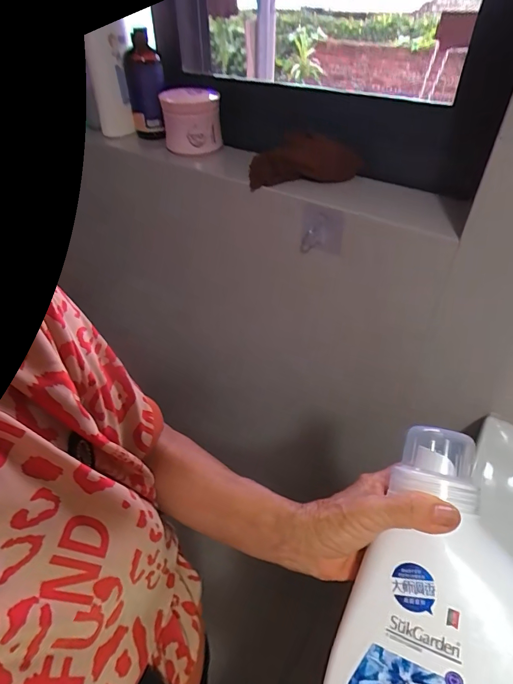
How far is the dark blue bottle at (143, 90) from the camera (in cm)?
72.7
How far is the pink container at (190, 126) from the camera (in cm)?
70.2
